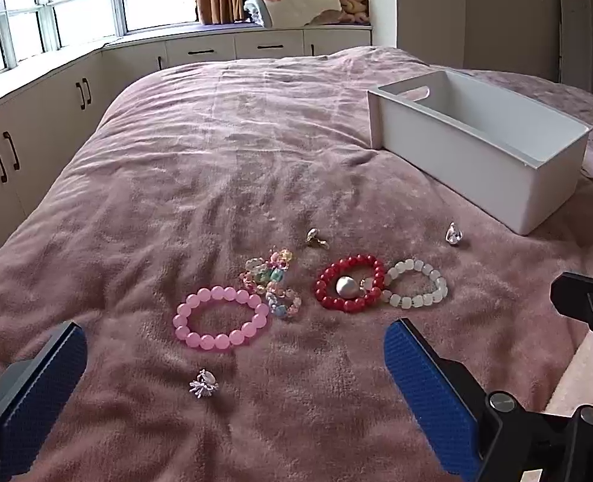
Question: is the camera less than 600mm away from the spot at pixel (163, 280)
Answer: yes

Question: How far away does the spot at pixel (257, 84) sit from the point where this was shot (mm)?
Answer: The spot at pixel (257, 84) sits about 783mm away.

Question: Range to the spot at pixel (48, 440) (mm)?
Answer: Roughly 189mm.

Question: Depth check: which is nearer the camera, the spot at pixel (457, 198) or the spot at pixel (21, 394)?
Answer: The spot at pixel (21, 394) is closest.

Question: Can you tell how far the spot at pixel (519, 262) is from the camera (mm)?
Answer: About 343mm.

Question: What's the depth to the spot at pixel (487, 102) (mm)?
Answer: Close to 502mm.

